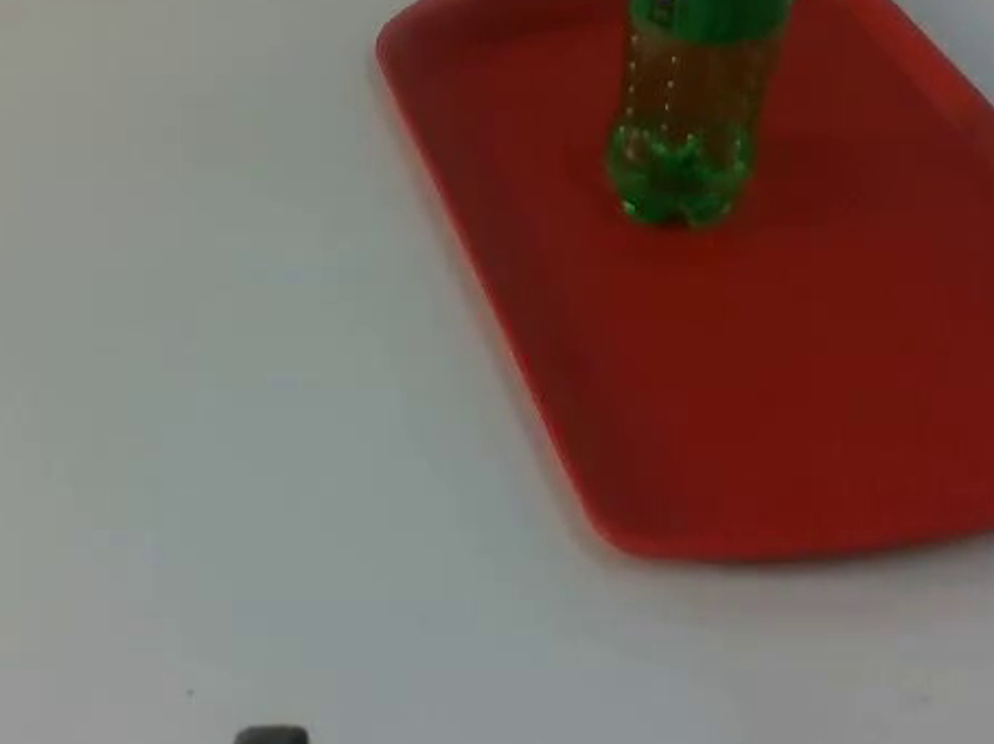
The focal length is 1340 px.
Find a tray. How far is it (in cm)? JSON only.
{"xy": [778, 447], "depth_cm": 50.6}
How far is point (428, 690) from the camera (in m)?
0.444
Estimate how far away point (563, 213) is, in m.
0.598
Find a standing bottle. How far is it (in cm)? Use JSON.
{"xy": [688, 53], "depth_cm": 52.3}
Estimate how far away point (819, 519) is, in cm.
48.1
